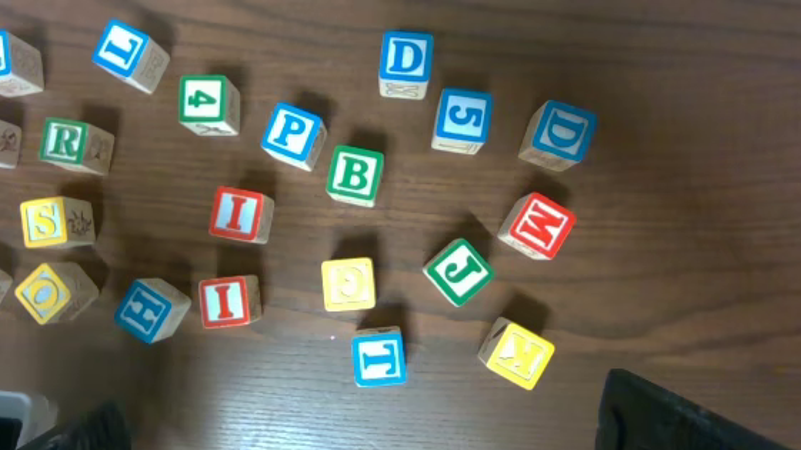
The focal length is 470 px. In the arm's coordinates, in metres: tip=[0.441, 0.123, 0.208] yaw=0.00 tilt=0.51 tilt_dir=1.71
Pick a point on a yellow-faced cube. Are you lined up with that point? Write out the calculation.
Yellow-faced cube: at (349, 292)
Spot straight below the gripper: (374, 335)
Error right in the image: about -0.015 m
Error up in the image: about 0.026 m
Image right, in the arm's axes = (cos(yaw), sin(yaw)) = (cos(0.00), sin(0.00)) = (1.000, 0.000)
Image up, in the arm's axes = (-sin(yaw), cos(yaw)) = (0.000, 1.000)
Move = error right * image right + error up * image up = -0.015 * (1.000, 0.000) + 0.026 * (0.000, 1.000) = (-0.015, 0.026) m
New position = tip + move = (0.441, 0.123) + (-0.015, 0.026) = (0.426, 0.149) m
Length of the move = sqrt((-0.015)^2 + 0.026^2) = 0.030 m
Lined up (within 0.02 m)? 0.030 >= 0.02, so no
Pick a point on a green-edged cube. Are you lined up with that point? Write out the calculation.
Green-edged cube: at (457, 270)
Spot straight below the gripper: (374, 335)
Error right in the image: about 0.049 m
Error up in the image: about 0.039 m
Image right, in the arm's axes = (cos(yaw), sin(yaw)) = (cos(0.00), sin(0.00)) = (1.000, 0.000)
Image up, in the arm's axes = (-sin(yaw), cos(yaw)) = (0.000, 1.000)
Move = error right * image right + error up * image up = 0.049 * (1.000, 0.000) + 0.039 * (0.000, 1.000) = (0.049, 0.039) m
New position = tip + move = (0.441, 0.123) + (0.049, 0.039) = (0.490, 0.162) m
Length of the move = sqrt(0.049^2 + 0.039^2) = 0.063 m
Lined up (within 0.02 m)? 0.063 >= 0.02, so no
